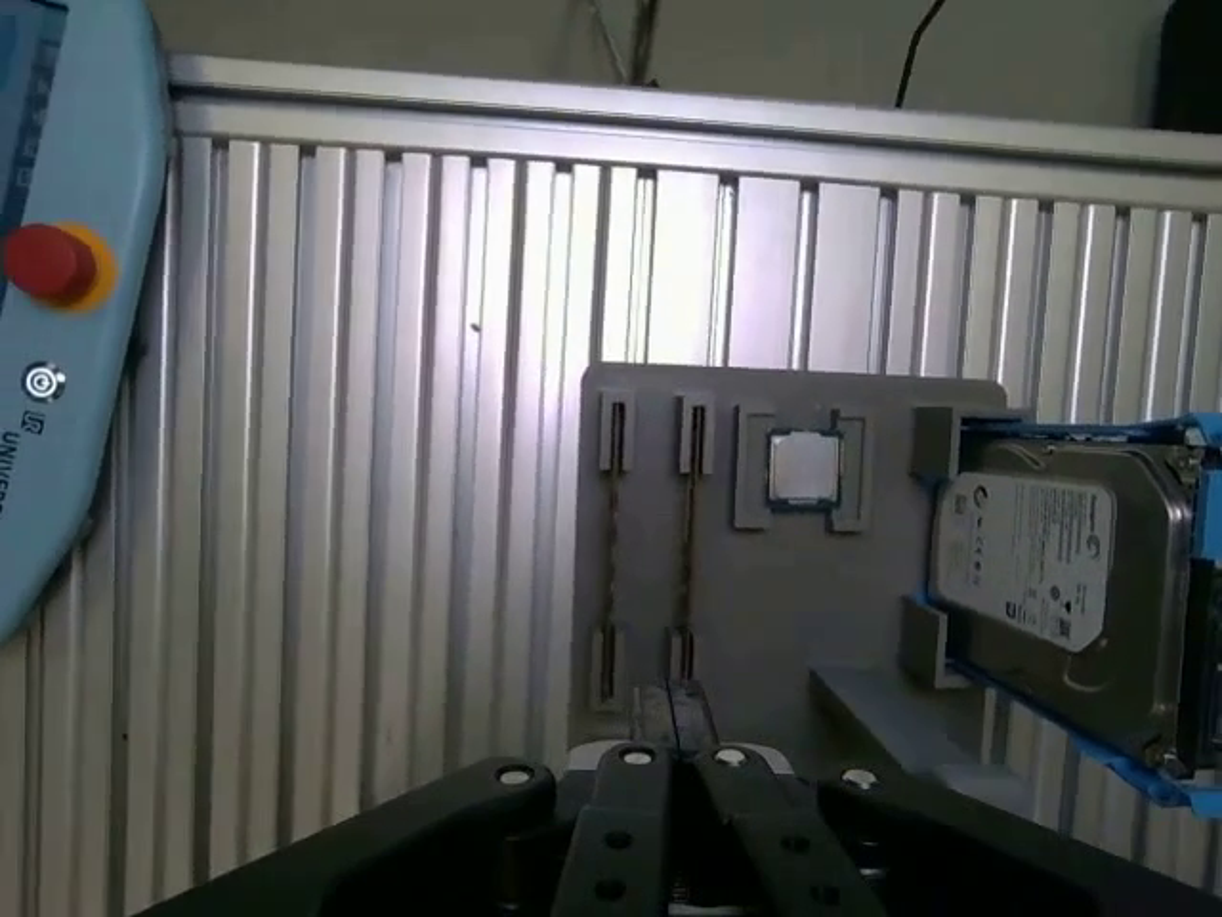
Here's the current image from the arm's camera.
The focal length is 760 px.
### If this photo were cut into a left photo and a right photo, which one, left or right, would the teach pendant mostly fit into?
left

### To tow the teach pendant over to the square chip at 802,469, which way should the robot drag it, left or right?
right

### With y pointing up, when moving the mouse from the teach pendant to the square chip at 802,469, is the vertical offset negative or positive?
negative

